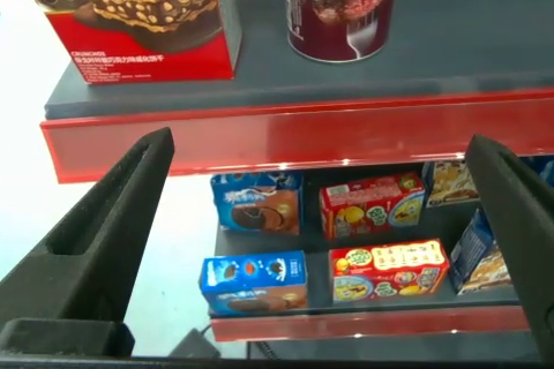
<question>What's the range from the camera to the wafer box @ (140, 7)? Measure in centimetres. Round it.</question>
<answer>18 centimetres</answer>
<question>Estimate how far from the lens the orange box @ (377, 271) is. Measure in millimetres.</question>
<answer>460 millimetres</answer>
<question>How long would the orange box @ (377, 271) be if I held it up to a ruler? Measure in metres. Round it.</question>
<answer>0.14 metres</answer>
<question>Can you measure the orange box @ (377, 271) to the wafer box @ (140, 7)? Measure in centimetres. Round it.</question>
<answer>39 centimetres</answer>
